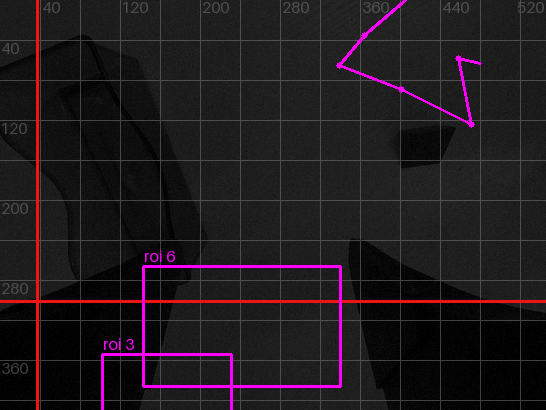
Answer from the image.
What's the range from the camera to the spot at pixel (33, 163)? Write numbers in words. twenty-two centimetres
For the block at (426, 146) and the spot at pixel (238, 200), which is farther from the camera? the spot at pixel (238, 200)
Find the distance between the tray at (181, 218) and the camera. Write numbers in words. twenty-four centimetres
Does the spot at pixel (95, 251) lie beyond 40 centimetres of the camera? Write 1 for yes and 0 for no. 0
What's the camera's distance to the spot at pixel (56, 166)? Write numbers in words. twenty-three centimetres
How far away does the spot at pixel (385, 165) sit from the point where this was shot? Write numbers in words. twenty-six centimetres
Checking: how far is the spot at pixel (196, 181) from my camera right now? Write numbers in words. twenty-seven centimetres
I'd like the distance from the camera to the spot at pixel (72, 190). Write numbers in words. twenty-four centimetres
